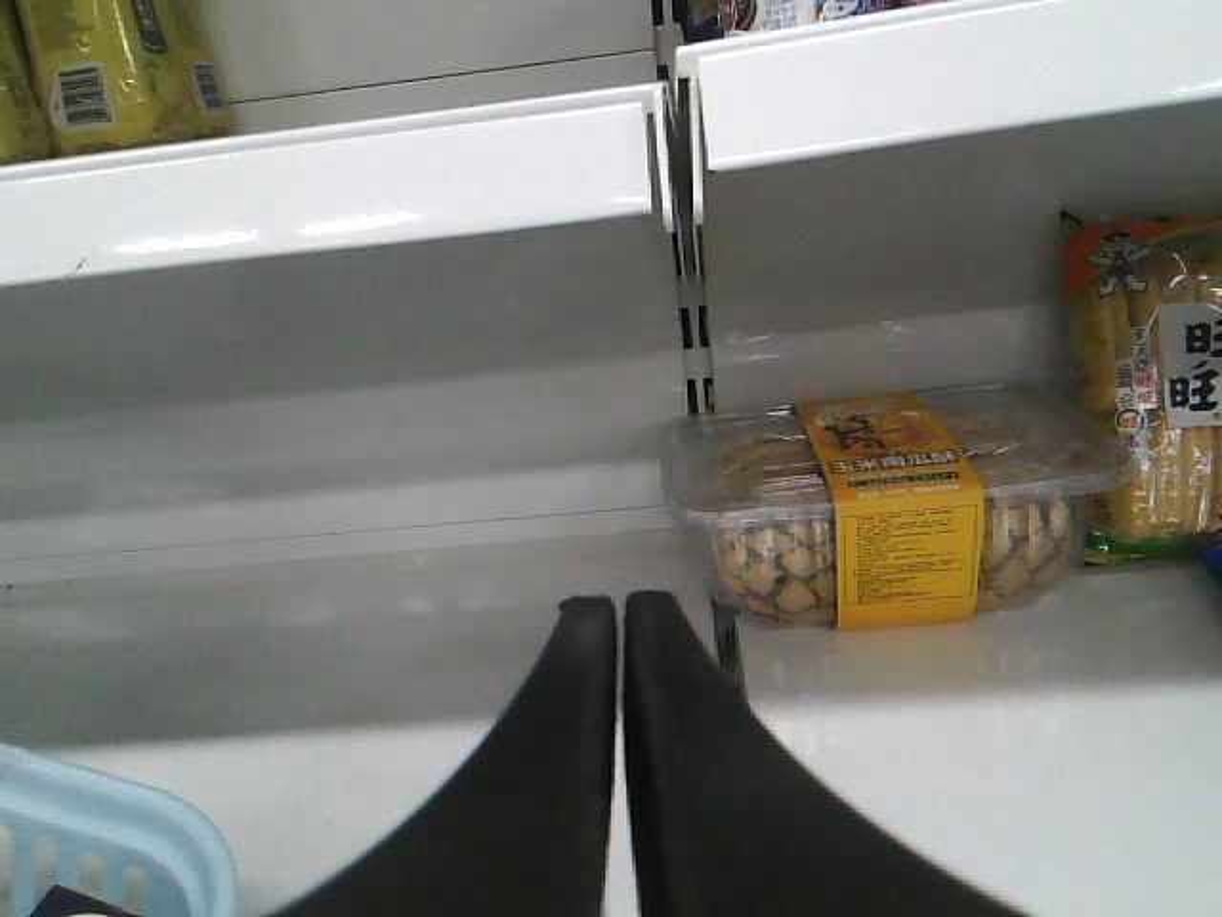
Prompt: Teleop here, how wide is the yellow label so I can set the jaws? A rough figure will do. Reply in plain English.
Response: In reality, the yellow label is 72 mm wide.

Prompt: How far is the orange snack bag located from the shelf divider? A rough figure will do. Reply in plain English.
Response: The distance from the orange snack bag to the shelf divider is 270 mm.

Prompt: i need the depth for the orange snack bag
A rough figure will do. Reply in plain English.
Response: In camera coordinates, the orange snack bag has a depth of 529 mm.

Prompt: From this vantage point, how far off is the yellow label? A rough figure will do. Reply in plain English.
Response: The yellow label sits 467 mm from the camera.

